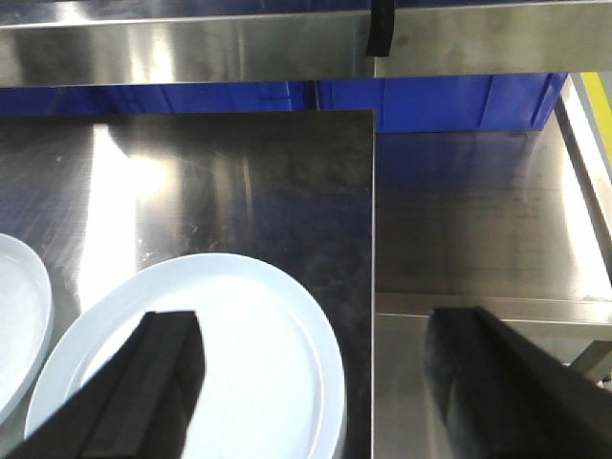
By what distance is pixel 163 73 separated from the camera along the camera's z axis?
1.340 ft

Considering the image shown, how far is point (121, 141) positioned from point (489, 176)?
0.697 m

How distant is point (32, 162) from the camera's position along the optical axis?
44.8 cm

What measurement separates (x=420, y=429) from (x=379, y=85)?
0.707m

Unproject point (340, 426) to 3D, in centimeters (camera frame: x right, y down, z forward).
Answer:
(1.9, 11.5, 26.0)

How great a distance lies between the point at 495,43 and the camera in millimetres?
358

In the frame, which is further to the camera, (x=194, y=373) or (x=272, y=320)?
(x=272, y=320)

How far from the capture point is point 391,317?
747 millimetres

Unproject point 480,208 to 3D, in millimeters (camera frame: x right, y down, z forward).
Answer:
(315, -9, 868)

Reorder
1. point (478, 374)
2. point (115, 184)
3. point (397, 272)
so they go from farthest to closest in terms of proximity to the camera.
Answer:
point (397, 272) → point (115, 184) → point (478, 374)

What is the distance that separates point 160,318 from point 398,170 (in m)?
0.885

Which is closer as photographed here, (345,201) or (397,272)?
(345,201)

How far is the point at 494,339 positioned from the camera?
3.74 inches

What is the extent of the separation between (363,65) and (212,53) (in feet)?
0.403

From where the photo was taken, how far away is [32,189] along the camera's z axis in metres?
0.426

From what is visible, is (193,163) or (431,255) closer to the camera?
(193,163)

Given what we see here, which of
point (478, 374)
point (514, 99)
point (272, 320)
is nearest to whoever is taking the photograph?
point (478, 374)

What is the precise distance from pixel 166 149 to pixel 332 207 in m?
0.170

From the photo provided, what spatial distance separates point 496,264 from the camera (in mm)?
791

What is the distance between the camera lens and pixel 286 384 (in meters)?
0.291

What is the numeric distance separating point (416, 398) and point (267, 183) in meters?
0.817

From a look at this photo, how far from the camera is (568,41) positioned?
35.0 centimetres

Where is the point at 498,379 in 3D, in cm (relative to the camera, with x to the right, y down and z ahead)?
(3.5, 3.0, 8.7)
